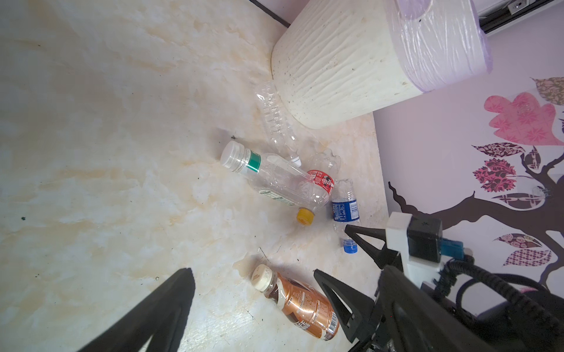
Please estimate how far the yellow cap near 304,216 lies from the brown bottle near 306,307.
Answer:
12.9 centimeters
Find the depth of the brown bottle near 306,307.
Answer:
30.3 centimeters
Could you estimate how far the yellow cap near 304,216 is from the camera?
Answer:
35.5 centimeters
